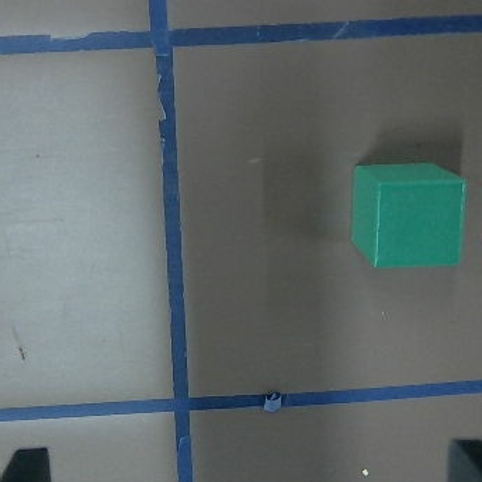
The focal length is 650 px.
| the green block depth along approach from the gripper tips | 0.21 meters |
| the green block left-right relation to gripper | right |
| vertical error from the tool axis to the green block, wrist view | 0.05 meters up |
